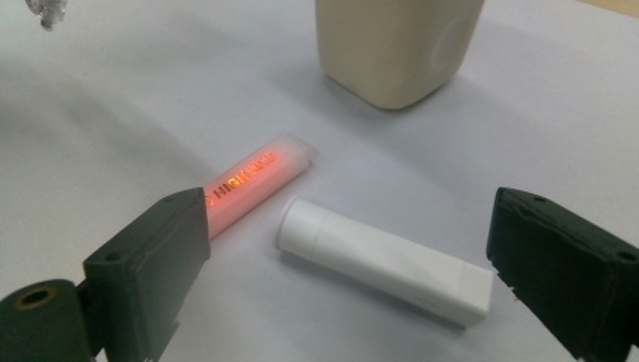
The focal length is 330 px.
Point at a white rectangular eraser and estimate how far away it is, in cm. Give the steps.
Pixel: (385, 261)
Opposite edges: (280, 223), (488, 303)
Size in pixels = √((488 − 280)² + (303 − 223)²) = 223 px
Real size ≈ 8.6 cm
Distance = focal length × real size / size in pixels = 330 × 8.6 / 223 = 12.7 cm
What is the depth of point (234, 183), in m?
0.165
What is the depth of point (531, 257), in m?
0.078
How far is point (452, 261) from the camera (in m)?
0.130
